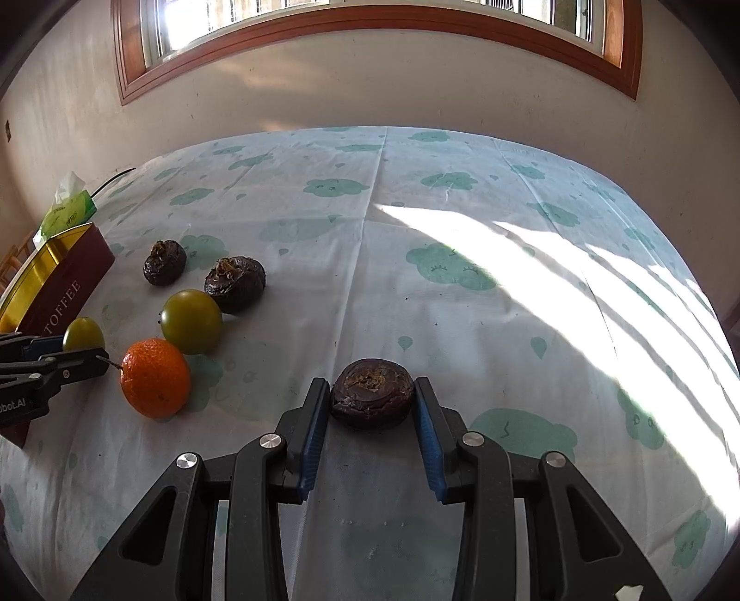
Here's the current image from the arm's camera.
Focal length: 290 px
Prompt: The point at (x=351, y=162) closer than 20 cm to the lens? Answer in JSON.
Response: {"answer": false}

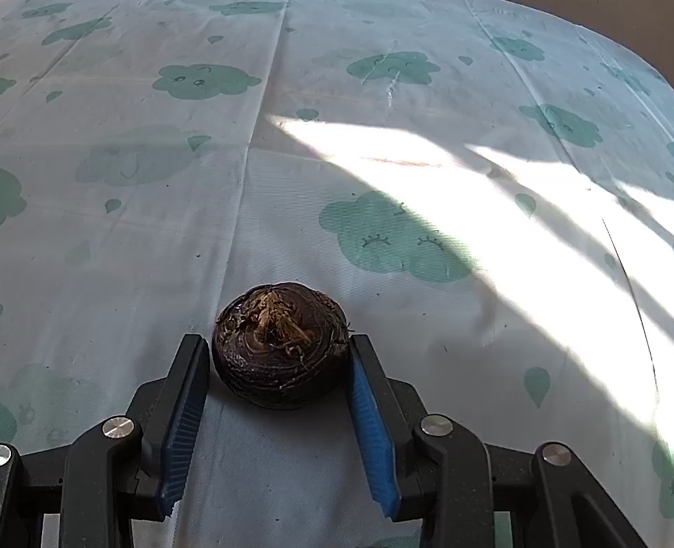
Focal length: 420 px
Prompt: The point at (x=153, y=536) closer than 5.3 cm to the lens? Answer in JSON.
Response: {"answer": false}

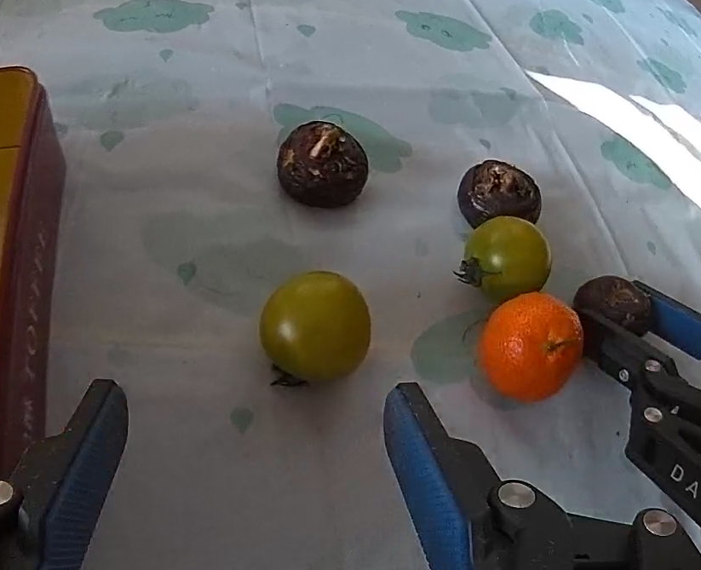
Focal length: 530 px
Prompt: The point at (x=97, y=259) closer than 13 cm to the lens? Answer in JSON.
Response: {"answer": false}

